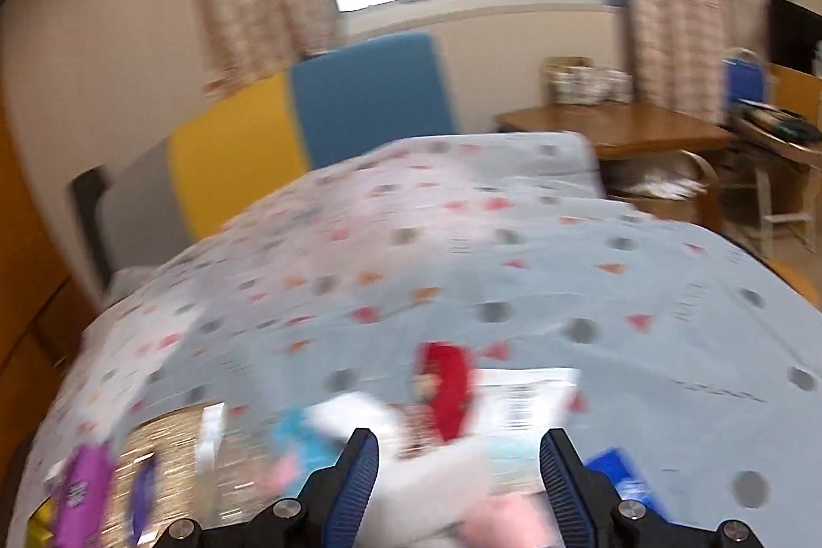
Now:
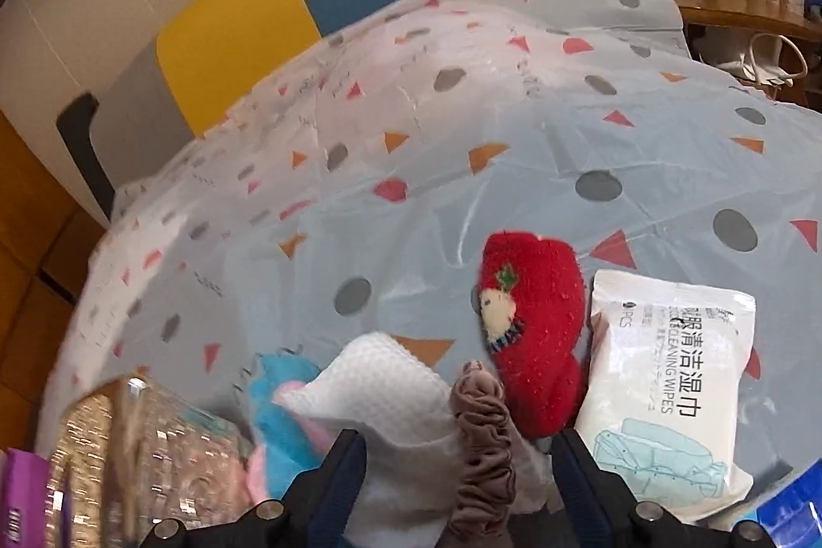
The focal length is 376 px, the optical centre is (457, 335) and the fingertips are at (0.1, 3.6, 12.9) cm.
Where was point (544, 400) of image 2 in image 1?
[446, 429]
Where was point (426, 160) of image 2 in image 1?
[388, 296]
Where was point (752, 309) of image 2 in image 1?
[577, 377]
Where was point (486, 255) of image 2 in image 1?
[421, 355]
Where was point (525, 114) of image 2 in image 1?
[453, 266]
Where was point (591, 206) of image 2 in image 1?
[488, 325]
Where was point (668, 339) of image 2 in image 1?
[515, 398]
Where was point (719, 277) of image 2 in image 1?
[564, 360]
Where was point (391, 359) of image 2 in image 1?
[367, 402]
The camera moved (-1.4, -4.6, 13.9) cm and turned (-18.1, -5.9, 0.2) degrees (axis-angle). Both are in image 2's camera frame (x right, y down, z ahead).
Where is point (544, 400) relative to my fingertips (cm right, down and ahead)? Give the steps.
Match in image 1: (446, 429)
Lens distortion: small
With the camera's turn undone = (446, 429) rotated by (18.1, 5.9, -0.2) degrees = (485, 308)
Disparity in y = 308 - 400 = -92 px
Pixels from centre = 308 - 335 = -27 px
Depth = (focal length · move down - pixels from centre · move ahead) / disparity = (376 · (-4.6) - (-27) · 13.9) / (-92) = (-1729.6 - (-375.3)) / (-92) = -1354.3 / (-92) = 14.7 cm
Right of the camera = (x - centre x) · depth / focal length = (544 - 457) · 14.7 / 376 = 3.4 cm
Down from the camera = (y - centre y) · depth / focal length = (400 - 335) · 14.7 / 376 = 2.5 cm
From the fingertips = (right, down, depth) - fingertips = (3.4, 2.5, 14.7) - (0.1, 3.6, 12.9) = (3.3, -1.1, 1.8) cm
Would closing now pinch that exact spot? no
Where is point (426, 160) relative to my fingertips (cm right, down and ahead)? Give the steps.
Match in image 1: (388, 296)
Lens distortion: small
With the camera's turn undone = (388, 296) rotated by (18.1, 5.9, -0.2) degrees = (423, 169)
Disparity in y = 169 - 160 = 9 px, too small to triangulate
Depth ≈ 25.9 cm
Right of the camera ≈ -2.3 cm
Down from the camera ≈ -13.1 cm
From the fingertips = (right, down, depth) - fingertips = (-2.3, -13.1, 25.9) - (0.1, 3.6, 12.9) = (-2.4, -16.7, 13.0) cm
Would closing now pinch that exact spot? no
